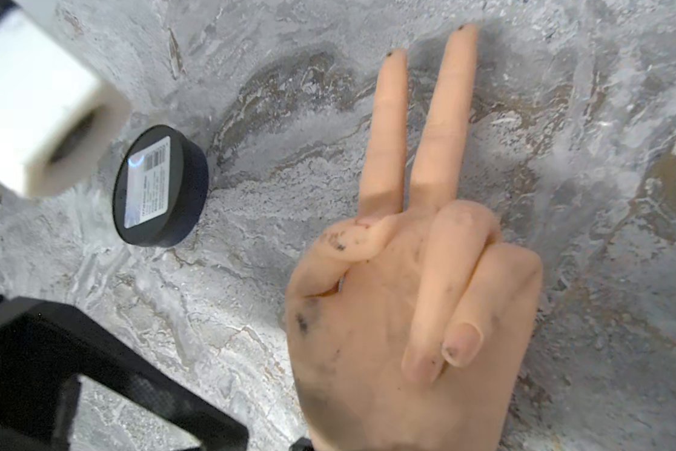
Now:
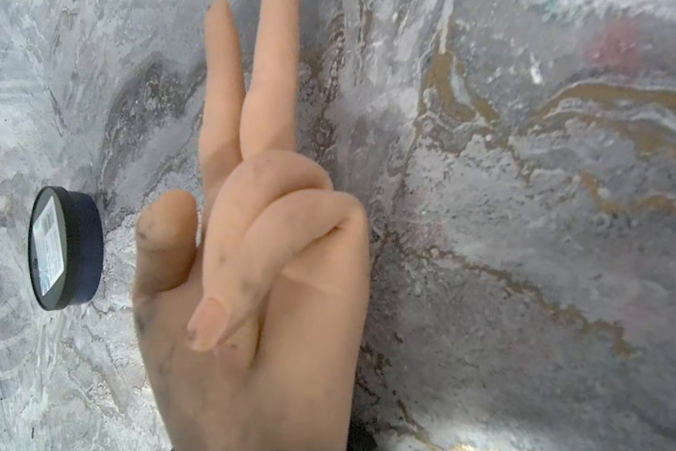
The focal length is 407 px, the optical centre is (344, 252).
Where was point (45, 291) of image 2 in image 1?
[129, 224]
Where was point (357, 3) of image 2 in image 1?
[590, 82]
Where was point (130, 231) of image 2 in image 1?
[247, 196]
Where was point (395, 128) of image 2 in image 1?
[607, 200]
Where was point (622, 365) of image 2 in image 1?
out of view
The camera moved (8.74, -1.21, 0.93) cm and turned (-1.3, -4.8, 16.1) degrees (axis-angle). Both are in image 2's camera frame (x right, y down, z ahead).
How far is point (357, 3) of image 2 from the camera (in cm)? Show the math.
Same point in image 1: (590, 82)
Lens distortion: small, but non-square pixels can throw off triangulation
Depth ≈ 14.9 cm
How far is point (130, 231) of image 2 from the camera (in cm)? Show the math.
Same point in image 1: (247, 196)
Lens distortion: small
Without the rotation = (247, 196) rotated by (1.3, 4.8, -16.1) degrees = (269, 212)
Parallax in x = 269 − 130 = 139 px
Pixels from centre = 269 − 344 = -75 px
Depth = (focal length × move right − pixels from centre × move ahead) ÷ parallax = (407 × 8.74 − (-75) × 0.93) ÷ 139 = (3557.18 − (-69.75)) ÷ 139 = 3626.93 ÷ 139 = 26.1 cm
